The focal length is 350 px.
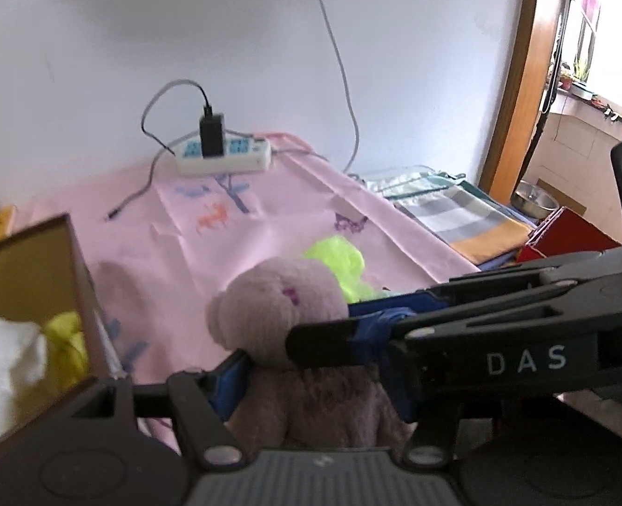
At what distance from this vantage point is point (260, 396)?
0.441ft

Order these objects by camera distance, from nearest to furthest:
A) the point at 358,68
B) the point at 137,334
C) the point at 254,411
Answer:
the point at 254,411, the point at 137,334, the point at 358,68

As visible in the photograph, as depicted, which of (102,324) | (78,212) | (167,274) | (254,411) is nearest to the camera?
(254,411)

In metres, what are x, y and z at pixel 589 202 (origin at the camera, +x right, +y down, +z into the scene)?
(1.927, -0.382, 1.821)

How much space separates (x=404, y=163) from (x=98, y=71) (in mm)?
872

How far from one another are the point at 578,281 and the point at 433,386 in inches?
2.57

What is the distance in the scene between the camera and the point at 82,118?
474 mm

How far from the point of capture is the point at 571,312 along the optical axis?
62mm

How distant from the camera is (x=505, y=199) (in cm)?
148.7

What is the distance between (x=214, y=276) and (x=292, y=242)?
11.1 centimetres

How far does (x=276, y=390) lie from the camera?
0.136 meters

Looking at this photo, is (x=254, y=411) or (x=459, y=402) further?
(x=254, y=411)

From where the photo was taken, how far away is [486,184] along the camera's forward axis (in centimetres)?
134.2

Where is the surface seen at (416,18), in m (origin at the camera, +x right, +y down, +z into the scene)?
(0.269, -0.624, 0.732)

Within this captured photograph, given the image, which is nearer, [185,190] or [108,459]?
[108,459]

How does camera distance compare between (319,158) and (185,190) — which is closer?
(185,190)

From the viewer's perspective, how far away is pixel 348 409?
129mm

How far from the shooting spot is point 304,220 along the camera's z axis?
46.5 cm

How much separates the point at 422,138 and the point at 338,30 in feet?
1.553

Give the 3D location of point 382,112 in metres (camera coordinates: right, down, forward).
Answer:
(0.187, -0.379, 0.863)

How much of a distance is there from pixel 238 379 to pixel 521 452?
0.102 m

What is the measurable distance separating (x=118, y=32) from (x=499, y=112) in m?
1.320

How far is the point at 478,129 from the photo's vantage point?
3.785 feet
